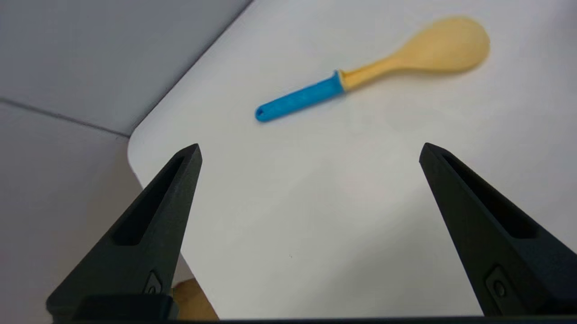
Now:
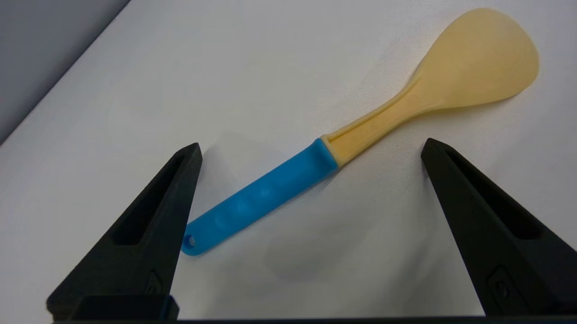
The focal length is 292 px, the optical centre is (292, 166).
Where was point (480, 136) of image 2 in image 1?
[429, 89]
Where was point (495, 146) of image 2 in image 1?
[437, 95]
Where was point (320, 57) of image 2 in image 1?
[349, 47]
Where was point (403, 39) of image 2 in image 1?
[394, 38]
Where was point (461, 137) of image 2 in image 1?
[418, 89]
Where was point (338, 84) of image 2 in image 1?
[356, 61]
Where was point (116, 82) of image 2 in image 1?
[247, 58]
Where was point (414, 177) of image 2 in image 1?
[388, 109]
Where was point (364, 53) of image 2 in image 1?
[372, 45]
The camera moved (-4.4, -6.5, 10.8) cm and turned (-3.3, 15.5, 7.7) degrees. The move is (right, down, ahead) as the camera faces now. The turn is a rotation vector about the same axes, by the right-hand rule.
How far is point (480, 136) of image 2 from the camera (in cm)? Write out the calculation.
In image 1: (429, 89)
Lens distortion: small
Without the rotation = (429, 89) rotated by (3.3, -15.5, -7.7) degrees = (332, 66)
Disparity in x = 332 - 480 = -148 px
Pixels from centre = 332 - 292 = 40 px
Depth = (focal length × move right - pixels from centre × move ahead) / disparity = (292 × (-4.4) - 40 × 10.8) / (-148) = (-1284.8 - 432) / (-148) = -1716.8 / (-148) = 11.6 cm
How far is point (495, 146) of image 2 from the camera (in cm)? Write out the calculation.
In image 1: (437, 95)
Lens distortion: small
Without the rotation = (437, 95) rotated by (3.3, -15.5, -7.7) degrees = (339, 71)
Disparity in x = 339 - 495 = -156 px
Pixels from centre = 339 - 292 = 47 px
Depth = (focal length × move right - pixels from centre × move ahead) / disparity = (292 × (-4.4) - 47 × 10.8) / (-156) = (-1284.8 - 507.6) / (-156) = -1792.4 / (-156) = 11.5 cm
